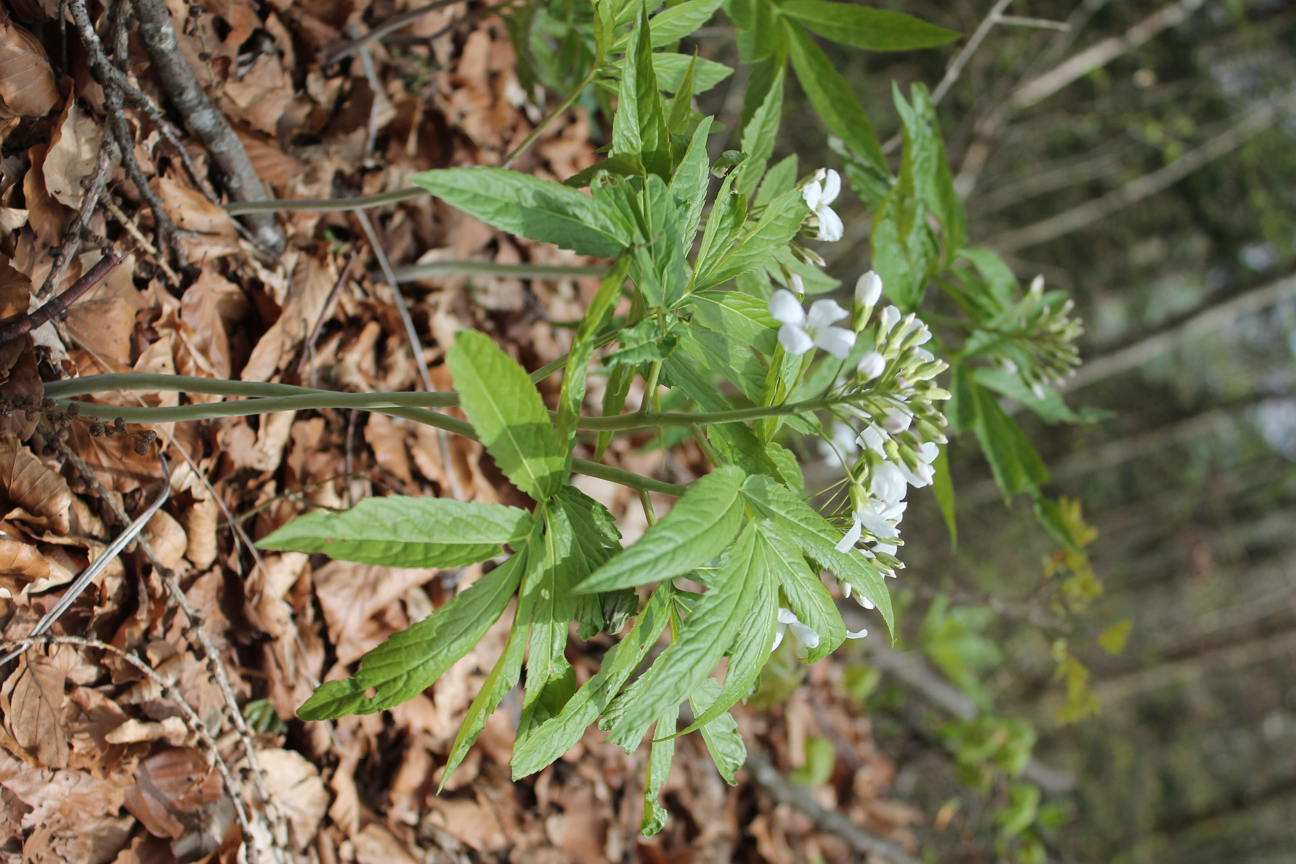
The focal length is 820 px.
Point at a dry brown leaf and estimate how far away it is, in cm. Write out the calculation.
Pixel: (296, 792)
Edges: (276, 749), (314, 837)
Apparent span = √((314 - 276)² + (837 - 749)²) = 96 px
Physical span ≈ 3.2 cm
Depth = focal length · physical span / apparent span = 820 · 3.2 / 96 = 27.3 cm
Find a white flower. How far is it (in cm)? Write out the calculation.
Pixel: (810, 325)
Edges: (770, 306), (853, 346)
Apparent span = √((853 - 770)² + (346 - 306)²) = 92 px
Physical span ≈ 2.0 cm
Depth = focal length · physical span / apparent span = 820 · 2.0 / 92 = 17.8 cm
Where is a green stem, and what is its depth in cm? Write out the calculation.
Pixel: (550, 119)
Edges: (502, 167), (598, 68)
Apparent span = √((598 - 502)² + (167 - 68)²) = 138 px
Physical span ≈ 4.2 cm
Depth = focal length · physical span / apparent span = 820 · 4.2 / 138 = 25.0 cm
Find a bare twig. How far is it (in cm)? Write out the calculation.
Pixel: (80, 217)
Edges: (43, 295), (112, 136)
Apparent span = √((112 - 43)² + (295 - 136)²) = 173 px
Physical span ≈ 4.9 cm
Depth = focal length · physical span / apparent span = 820 · 4.9 / 173 = 23.2 cm
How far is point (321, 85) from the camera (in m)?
0.325
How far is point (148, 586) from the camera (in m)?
0.245
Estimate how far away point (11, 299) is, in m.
0.215
